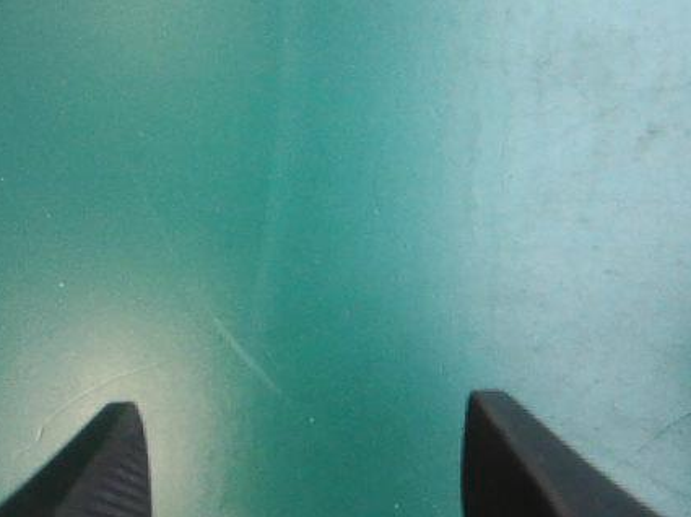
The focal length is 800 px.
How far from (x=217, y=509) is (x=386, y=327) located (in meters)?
0.084

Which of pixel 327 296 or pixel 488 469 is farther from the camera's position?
pixel 327 296

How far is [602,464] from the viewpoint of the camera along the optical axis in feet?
0.864

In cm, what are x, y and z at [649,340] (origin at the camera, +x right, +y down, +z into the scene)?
(9.7, 2.6, 26.6)

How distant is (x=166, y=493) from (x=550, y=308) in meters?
0.144

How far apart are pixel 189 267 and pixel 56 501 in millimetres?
199

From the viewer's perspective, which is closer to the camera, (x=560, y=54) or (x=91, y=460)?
(x=91, y=460)

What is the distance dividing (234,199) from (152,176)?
1.28 inches

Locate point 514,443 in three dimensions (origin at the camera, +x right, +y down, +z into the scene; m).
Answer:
(0.020, 0.022, 0.100)

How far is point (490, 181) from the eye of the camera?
0.277 m

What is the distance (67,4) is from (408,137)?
140 millimetres

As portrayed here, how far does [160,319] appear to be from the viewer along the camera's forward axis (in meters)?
0.283

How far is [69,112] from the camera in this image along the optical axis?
29.5cm

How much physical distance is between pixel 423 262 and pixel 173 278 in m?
0.089

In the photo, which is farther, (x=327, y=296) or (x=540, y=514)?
(x=327, y=296)

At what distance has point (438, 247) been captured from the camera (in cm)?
27.6

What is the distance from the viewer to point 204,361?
10.99 inches

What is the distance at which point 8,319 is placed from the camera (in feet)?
0.945

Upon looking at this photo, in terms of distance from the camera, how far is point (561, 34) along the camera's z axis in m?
0.281

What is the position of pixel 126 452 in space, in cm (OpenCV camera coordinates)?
(-2.8, 2.5, 10.4)

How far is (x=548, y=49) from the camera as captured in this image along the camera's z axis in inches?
11.04
